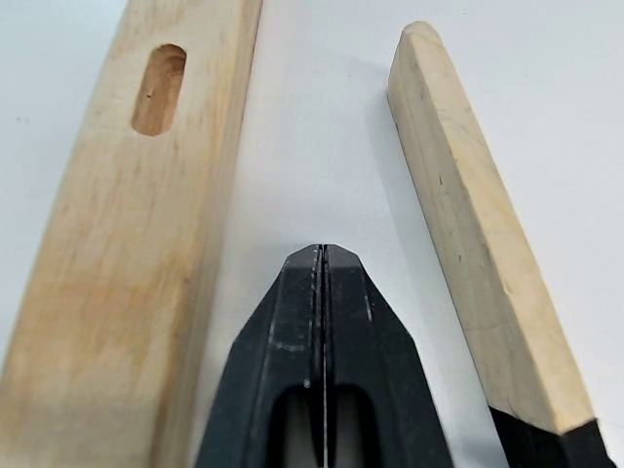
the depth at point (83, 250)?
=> 6.6 cm.
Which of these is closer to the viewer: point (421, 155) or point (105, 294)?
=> Point (105, 294).
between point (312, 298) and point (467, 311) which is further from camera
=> Point (467, 311).
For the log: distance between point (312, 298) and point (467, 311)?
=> 5.6 cm.
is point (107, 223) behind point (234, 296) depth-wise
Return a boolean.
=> False
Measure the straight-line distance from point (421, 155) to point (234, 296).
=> 8.2 cm.
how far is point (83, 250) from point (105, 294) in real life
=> 1.2 cm.
